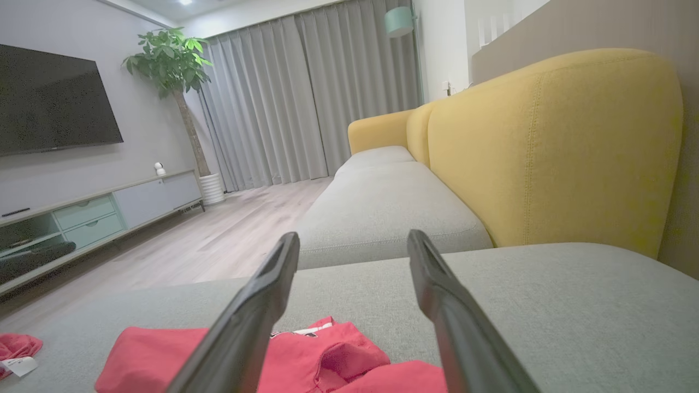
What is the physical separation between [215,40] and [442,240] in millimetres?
4314

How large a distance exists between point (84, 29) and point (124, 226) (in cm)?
184.9

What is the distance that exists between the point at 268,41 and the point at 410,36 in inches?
72.56

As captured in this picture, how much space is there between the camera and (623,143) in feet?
1.538

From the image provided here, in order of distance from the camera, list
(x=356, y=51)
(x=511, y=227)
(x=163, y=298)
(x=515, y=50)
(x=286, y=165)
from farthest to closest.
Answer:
(x=286, y=165) > (x=356, y=51) > (x=515, y=50) > (x=511, y=227) > (x=163, y=298)

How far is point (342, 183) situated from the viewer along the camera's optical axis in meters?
1.294

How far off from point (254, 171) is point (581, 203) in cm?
409.6

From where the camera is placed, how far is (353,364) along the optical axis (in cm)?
23.7

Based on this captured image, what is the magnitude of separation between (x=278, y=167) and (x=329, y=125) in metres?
0.975

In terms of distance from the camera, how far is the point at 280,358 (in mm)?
236

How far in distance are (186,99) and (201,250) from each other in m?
2.711

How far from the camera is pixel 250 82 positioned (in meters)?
3.676

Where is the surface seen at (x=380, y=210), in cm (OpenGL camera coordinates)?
(9.1, 2.3, -78.8)

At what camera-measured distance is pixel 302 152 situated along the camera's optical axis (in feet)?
12.855

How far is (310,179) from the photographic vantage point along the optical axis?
4005 millimetres

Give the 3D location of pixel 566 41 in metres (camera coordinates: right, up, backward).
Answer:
(0.649, 0.529, -0.767)

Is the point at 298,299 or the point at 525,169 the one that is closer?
the point at 298,299

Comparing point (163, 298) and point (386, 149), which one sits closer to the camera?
point (163, 298)

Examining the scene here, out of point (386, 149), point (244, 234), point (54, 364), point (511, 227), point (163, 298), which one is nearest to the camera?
point (54, 364)

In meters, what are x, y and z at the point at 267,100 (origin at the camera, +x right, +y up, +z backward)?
(-1.135, 1.638, -3.729)

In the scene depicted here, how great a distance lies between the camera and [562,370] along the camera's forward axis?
8.93 inches

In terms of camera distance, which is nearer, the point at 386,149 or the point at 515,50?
the point at 515,50

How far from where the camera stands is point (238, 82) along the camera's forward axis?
3687 mm
